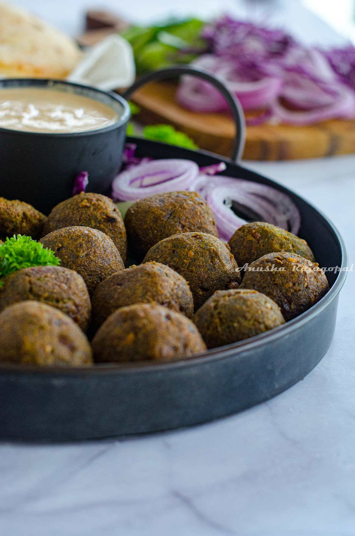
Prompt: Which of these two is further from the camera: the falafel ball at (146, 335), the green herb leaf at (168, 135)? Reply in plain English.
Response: The more distant is the green herb leaf.

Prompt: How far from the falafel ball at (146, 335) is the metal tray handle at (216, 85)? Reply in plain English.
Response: Just about 20.2 centimetres.

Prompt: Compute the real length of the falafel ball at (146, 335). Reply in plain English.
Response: Looks like 3.9 centimetres.

